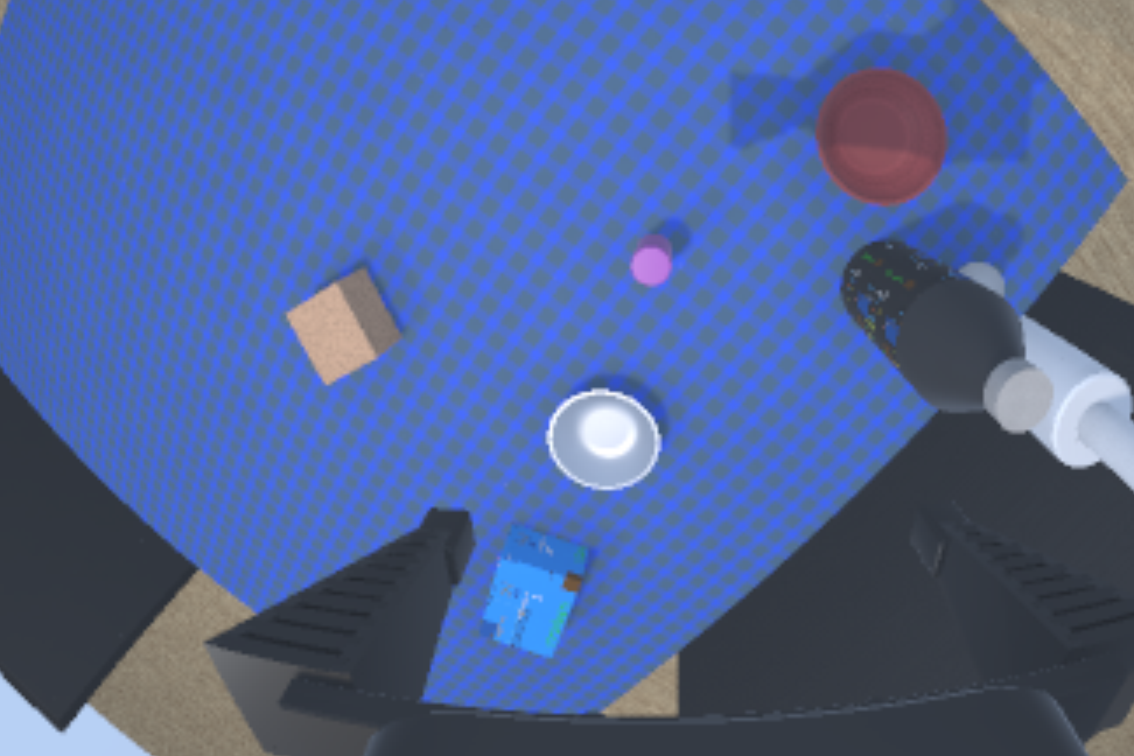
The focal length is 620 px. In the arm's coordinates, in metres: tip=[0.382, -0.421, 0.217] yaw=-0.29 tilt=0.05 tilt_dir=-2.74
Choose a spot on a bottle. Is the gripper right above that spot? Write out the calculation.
Bottle: at (946, 334)
Where the gripper would land: (683, 254)
Offset right in the picture ~ 0.125 m
Offset up in the picture ~ -0.005 m
Picture right, in the arm's axes = (cos(yaw), sin(yaw)) = (cos(-0.29), sin(-0.29)) = (0.958, -0.286)
Picture up, in the arm's axes = (-sin(yaw), cos(yaw)) = (0.286, 0.958)
Move = offset right * picture right + offset up * picture up = 0.125 * (0.958, -0.286) + (-0.005) * (0.286, 0.958) = (0.118, -0.041) m
New position = tip + move = (0.382, -0.421) + (0.118, -0.041) = (0.500, -0.462) m
Distance to move = sqrt(0.118**2 + (-0.041)**2) = 0.125 m
Lined up (within 0.02 m)? 0.125 >= 0.02, so no
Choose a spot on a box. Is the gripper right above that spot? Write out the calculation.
Box: at (344, 327)
Where the gripper would land: (683, 254)
Offset right in the picture ~ -0.236 m
Offset up in the picture ~ -0.038 m
Picture right, in the arm's axes = (cos(yaw), sin(yaw)) = (cos(-0.29), sin(-0.29)) = (0.958, -0.286)
Picture up, in the arm's axes = (-sin(yaw), cos(yaw)) = (0.286, 0.958)
Move = offset right * picture right + offset up * picture up = -0.236 * (0.958, -0.286) + (-0.038) * (0.286, 0.958) = (-0.237, 0.031) m
New position = tip + move = (0.382, -0.421) + (-0.237, 0.031) = (0.145, -0.390) m
Distance to move = sqrt((-0.237)**2 + 0.031**2) = 0.239 m
Lined up (within 0.02 m)? 0.239 >= 0.02, so no
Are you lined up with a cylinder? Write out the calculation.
Cylinder: at (652, 260)
Where the gripper would land: (683, 254)
Offset right in the picture ~ -0.019 m
Offset up in the picture ~ 0.005 m
Picture right, in the arm's axes = (cos(yaw), sin(yaw)) = (cos(-0.29), sin(-0.29)) = (0.958, -0.286)
Picture up, in the arm's axes = (-sin(yaw), cos(yaw)) = (0.286, 0.958)
Move = offset right * picture right + offset up * picture up = -0.019 * (0.958, -0.286) + 0.005 * (0.286, 0.958) = (-0.017, 0.010) m
New position = tip + move = (0.382, -0.421) + (-0.017, 0.010) = (0.365, -0.411) m
Distance to move = sqrt((-0.017)**2 + 0.010**2) = 0.01972 m
Lined up (within 0.02 m)? 0.01972 < 0.02, so yes
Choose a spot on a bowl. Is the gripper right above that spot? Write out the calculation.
Bowl: at (603, 439)
Where the gripper would land: (683, 254)
Offset right in the picture ~ -0.058 m
Offset up in the picture ~ -0.141 m
Picture right, in the arm's axes = (cos(yaw), sin(yaw)) = (cos(-0.29), sin(-0.29)) = (0.958, -0.286)
Picture up, in the arm's axes = (-sin(yaw), cos(yaw)) = (0.286, 0.958)
Move = offset right * picture right + offset up * picture up = -0.058 * (0.958, -0.286) + (-0.141) * (0.286, 0.958) = (-0.096, -0.118) m
New position = tip + move = (0.382, -0.421) + (-0.096, -0.118) = (0.286, -0.539) m
Distance to move = sqrt((-0.096)**2 + (-0.118)**2) = 0.152 m
Lined up (within 0.02 m)? 0.152 >= 0.02, so no
